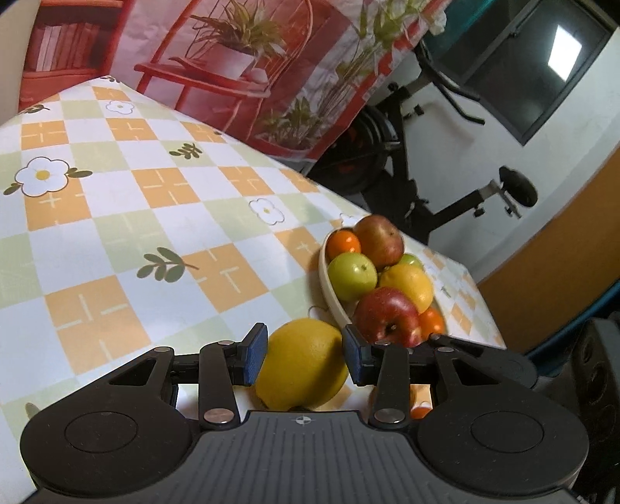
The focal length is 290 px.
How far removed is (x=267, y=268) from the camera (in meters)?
0.261

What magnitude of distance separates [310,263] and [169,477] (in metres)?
0.270

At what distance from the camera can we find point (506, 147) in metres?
1.113

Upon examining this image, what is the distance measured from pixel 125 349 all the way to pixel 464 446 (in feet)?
0.565

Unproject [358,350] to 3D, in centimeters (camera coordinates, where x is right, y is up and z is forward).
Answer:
(2.2, -3.6, 11.4)

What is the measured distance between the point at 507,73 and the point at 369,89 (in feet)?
2.977

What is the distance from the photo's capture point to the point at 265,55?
2.201 ft

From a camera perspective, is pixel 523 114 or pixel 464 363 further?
pixel 523 114

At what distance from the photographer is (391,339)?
0.227m

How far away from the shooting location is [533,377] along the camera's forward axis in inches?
5.27

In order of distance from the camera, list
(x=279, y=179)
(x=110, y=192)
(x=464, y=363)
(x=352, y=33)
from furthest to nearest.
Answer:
(x=352, y=33)
(x=279, y=179)
(x=110, y=192)
(x=464, y=363)

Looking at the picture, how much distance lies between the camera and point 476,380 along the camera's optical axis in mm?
76

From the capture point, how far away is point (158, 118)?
0.317 meters

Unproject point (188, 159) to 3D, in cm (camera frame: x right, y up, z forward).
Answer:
(-13.1, 11.7, 29.7)

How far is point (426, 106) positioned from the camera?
131.6cm

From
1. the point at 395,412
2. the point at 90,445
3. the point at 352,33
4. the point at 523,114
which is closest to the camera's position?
the point at 90,445

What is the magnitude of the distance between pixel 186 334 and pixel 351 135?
1.337 meters

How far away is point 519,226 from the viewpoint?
116.8 centimetres

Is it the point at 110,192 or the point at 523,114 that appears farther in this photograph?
the point at 523,114

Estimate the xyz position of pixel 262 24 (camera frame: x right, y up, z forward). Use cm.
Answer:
(-10.7, 62.4, 56.6)

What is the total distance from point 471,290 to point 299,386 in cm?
58.4

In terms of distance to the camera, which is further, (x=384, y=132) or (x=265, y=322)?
(x=384, y=132)

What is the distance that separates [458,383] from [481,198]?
1.230 m
